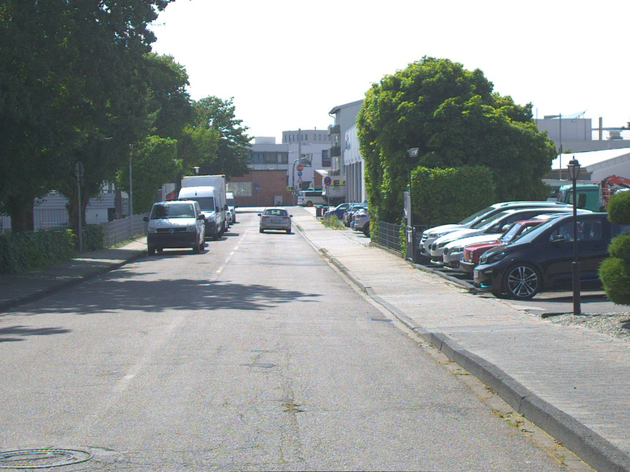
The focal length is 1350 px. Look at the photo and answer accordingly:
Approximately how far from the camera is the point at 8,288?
28.0m

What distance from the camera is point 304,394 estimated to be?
11747 millimetres

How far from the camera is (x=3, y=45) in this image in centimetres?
3108

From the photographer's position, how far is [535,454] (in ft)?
29.2

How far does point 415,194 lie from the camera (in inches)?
1689

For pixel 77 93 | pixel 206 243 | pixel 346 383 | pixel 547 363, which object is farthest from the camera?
pixel 206 243

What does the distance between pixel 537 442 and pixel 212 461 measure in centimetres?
238

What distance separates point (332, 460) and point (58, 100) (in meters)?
25.6

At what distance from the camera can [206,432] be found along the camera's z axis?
9401 millimetres

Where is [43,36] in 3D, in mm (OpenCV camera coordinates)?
(-6249, -4559, 31055)

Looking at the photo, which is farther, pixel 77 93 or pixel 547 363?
pixel 77 93

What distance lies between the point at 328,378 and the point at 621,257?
5713mm

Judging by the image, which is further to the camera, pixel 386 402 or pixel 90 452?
pixel 386 402

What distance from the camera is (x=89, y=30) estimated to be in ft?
103

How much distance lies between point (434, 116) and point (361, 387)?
100 ft

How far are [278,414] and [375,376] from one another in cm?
285

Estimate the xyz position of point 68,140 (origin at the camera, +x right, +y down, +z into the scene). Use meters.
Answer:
(-6.17, -2.38, 33.78)

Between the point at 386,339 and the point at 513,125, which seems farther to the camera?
the point at 513,125

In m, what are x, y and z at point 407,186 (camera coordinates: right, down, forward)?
(3.00, -1.61, 43.82)

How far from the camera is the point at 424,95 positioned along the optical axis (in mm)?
42712

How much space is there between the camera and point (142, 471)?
26.7 feet

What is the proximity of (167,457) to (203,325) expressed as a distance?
10.6m

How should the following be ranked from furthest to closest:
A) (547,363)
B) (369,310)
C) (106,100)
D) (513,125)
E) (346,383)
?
(513,125)
(106,100)
(369,310)
(547,363)
(346,383)
